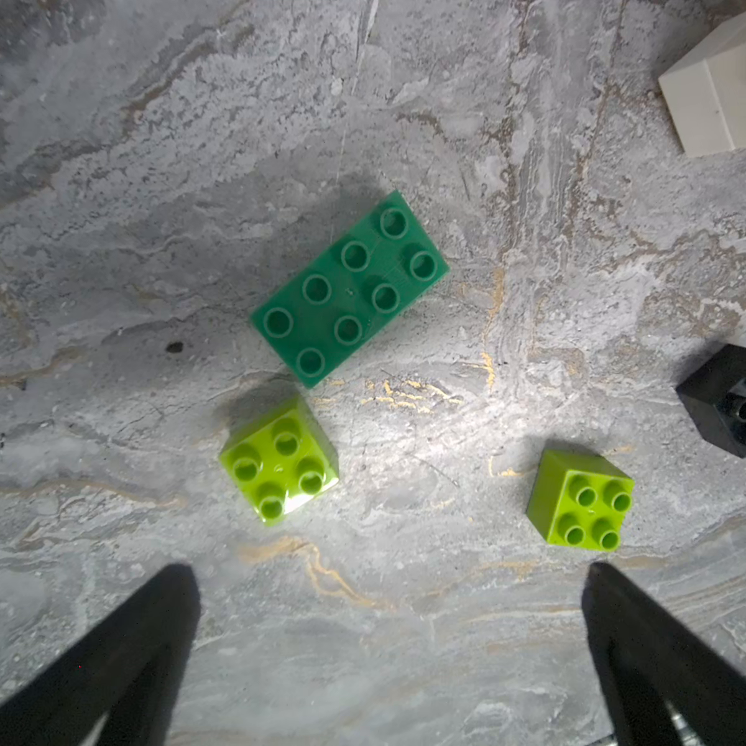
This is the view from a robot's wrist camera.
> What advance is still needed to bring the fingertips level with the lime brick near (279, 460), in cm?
Approximately 5.2 cm
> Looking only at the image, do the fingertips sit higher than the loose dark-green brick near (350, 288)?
No
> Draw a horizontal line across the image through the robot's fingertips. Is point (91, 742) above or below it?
Below
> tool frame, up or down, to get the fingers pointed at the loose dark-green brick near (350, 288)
Up
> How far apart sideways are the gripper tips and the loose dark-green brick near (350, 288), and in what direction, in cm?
Left by 1.3 cm
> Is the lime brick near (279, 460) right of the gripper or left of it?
Left
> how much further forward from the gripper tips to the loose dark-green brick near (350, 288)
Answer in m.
Approximately 0.069 m
